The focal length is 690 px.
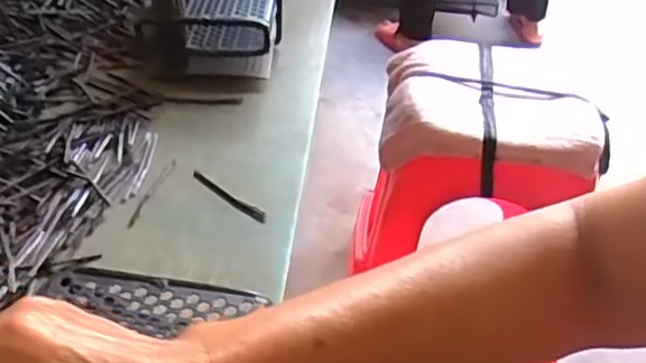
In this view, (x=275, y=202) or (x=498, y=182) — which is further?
(x=498, y=182)

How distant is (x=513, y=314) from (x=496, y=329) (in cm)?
1.1

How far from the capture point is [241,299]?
1.427 feet

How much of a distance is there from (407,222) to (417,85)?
0.715ft

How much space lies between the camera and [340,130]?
182.3cm

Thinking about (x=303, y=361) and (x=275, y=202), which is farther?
(x=275, y=202)

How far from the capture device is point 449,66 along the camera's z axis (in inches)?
44.54

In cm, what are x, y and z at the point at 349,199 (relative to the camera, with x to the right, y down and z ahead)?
(6.1, 4.3, 159.7)

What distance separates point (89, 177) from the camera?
2.109 feet

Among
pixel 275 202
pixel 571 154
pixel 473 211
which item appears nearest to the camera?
pixel 275 202

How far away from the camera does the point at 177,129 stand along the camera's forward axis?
717 millimetres

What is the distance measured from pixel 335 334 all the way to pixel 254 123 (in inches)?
18.42

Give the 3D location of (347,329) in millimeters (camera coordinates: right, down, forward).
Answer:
(11, 67, 309)

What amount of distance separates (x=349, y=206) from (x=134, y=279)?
3.796ft

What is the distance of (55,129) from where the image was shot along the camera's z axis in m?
0.705

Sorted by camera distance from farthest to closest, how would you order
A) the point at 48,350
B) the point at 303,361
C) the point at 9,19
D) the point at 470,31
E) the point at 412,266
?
1. the point at 470,31
2. the point at 9,19
3. the point at 412,266
4. the point at 303,361
5. the point at 48,350

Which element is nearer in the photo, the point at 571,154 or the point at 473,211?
the point at 571,154

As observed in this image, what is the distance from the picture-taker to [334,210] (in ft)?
5.145

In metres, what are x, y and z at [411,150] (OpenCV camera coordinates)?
(0.128, -0.045, 1.002)

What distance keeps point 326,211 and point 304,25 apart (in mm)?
642

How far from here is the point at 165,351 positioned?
11.45 inches

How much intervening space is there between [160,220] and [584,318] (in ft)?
1.265

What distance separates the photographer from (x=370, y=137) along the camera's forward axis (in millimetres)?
1801
